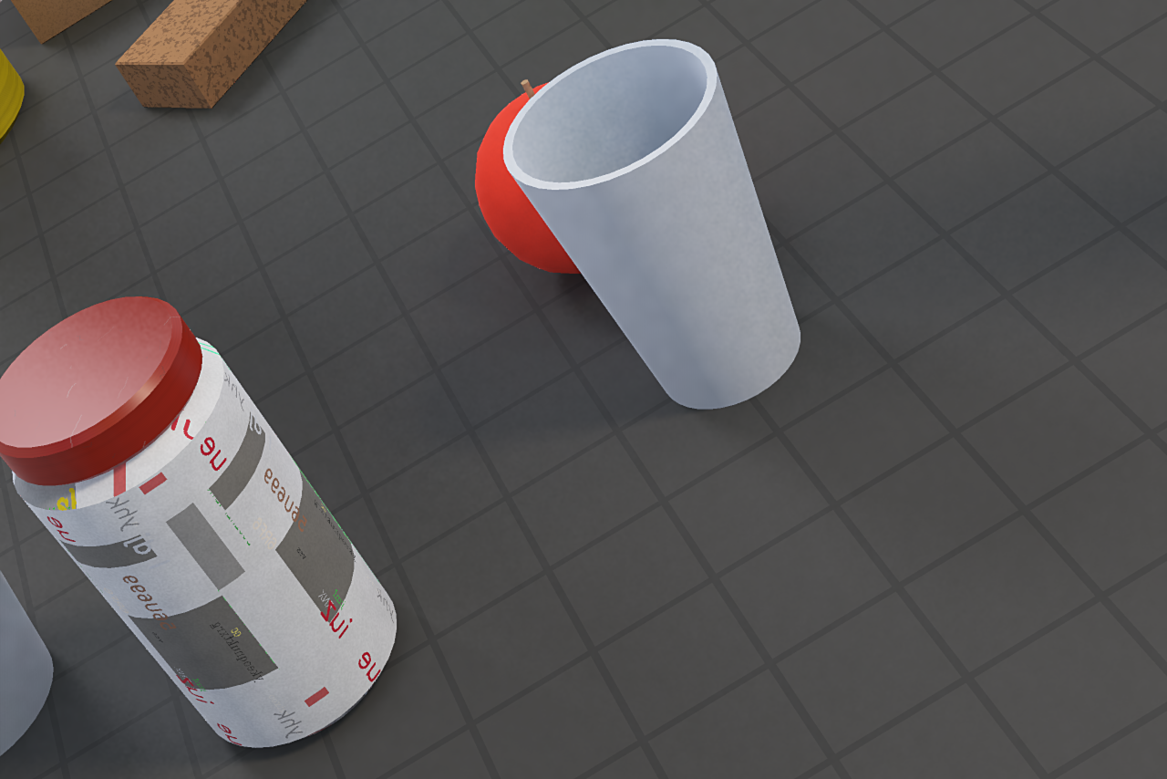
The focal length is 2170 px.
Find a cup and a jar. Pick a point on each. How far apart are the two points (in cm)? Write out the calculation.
Cup: at (661, 216), depth ≈ 62.5 cm
Jar: at (193, 521), depth ≈ 59.1 cm
Offset in the image plane ≈ 15.5 cm
Depth offset = 62.5 - 59.1 = 3.4 cm
Straight-line distance = sqrt(offset in the image plane^2 + depth offset^2) = sqrt(15.5^2 + 3.4^2) = 15.9 cm
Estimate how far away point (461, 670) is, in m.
0.65
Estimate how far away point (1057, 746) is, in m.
0.54
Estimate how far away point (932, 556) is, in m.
0.60
